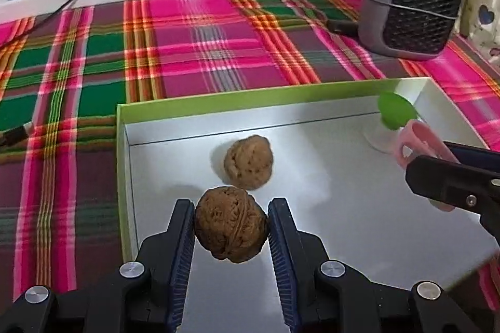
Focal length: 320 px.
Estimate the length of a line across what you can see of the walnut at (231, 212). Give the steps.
Actual span: about 2.7 cm
Edge pixels: (231, 186), (231, 261)
Apparent span = 261 - 186 = 75 px
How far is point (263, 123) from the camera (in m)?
0.211
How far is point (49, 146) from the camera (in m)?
0.188
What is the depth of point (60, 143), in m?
0.190
